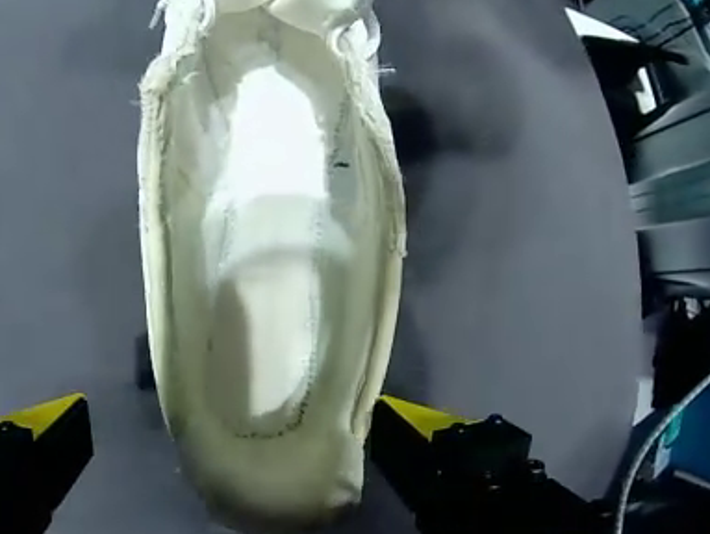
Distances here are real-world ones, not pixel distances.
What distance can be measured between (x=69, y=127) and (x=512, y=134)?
27.5 centimetres

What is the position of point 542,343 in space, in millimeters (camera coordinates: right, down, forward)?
(130, 50, 242)

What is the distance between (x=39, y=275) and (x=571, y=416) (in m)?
0.36

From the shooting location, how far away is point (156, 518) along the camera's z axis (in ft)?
0.55

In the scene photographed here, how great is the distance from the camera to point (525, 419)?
23.7 cm

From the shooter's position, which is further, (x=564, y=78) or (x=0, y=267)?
(x=564, y=78)

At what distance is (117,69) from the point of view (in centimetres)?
17.2

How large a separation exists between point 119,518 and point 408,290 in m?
0.21

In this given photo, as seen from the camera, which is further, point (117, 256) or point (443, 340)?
point (443, 340)

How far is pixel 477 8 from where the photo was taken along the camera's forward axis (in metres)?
0.25

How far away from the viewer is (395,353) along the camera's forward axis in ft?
0.69

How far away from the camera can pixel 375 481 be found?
0.20 metres

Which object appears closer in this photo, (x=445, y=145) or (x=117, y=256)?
(x=117, y=256)

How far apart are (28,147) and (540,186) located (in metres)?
0.32

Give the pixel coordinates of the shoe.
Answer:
[267,228]

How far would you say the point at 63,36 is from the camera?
0.528ft

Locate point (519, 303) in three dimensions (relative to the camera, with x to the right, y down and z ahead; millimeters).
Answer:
(107, 22, 236)

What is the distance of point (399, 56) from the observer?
0.22 meters
